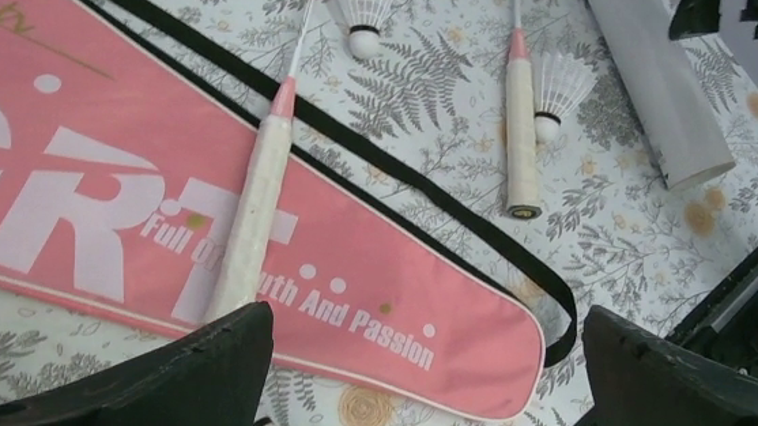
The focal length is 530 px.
> From the viewpoint of someone looking back toward the camera, is the racket shaft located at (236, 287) right of the white feather shuttlecock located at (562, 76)?
yes
> Sweeping your eyes across this photo in one direction, from which side, left or right, should you start so that the white feather shuttlecock is seen before the racket shaft?
right
